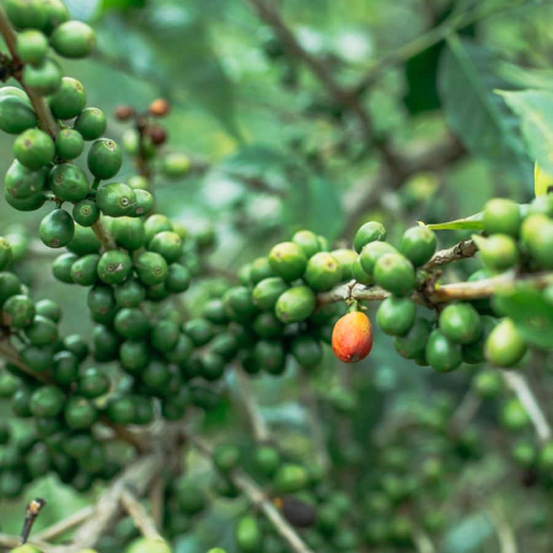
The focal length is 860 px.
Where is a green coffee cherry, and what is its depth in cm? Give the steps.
Position in the image: (504, 345)
Endpoints: (501, 366), (509, 317)
Apparent size = √((509 − 501)² + (366 − 317)²) = 50 px
Physical size ≈ 1.4 cm
Distance = focal length × physical size ÷ apparent size = 860 × 1.4 ÷ 50 = 24.1 cm
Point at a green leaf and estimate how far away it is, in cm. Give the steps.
Position in the image: (480, 106)
Endpoints: (448, 40), (528, 181)
Apparent size = √((528 − 448)² + (181 − 40)²) = 162 px
Physical size ≈ 8.2 cm
Distance = focal length × physical size ÷ apparent size = 860 × 8.2 ÷ 162 = 43.5 cm
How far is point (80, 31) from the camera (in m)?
0.26
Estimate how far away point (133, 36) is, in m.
0.54
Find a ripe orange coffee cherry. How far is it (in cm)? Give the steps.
Position in the image: (352, 337)
Endpoints: (347, 362), (357, 311)
Apparent size = √((357 − 347)² + (362 − 311)²) = 52 px
Physical size ≈ 1.7 cm
Distance = focal length × physical size ÷ apparent size = 860 × 1.7 ÷ 52 = 28.1 cm
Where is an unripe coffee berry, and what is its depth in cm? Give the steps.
Position in the image: (104, 158)
Endpoints: (103, 138), (105, 178)
Apparent size = √((105 − 103)² + (178 − 138)²) = 40 px
Physical size ≈ 1.3 cm
Distance = focal length × physical size ÷ apparent size = 860 × 1.3 ÷ 40 = 27.9 cm
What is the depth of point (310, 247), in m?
0.31
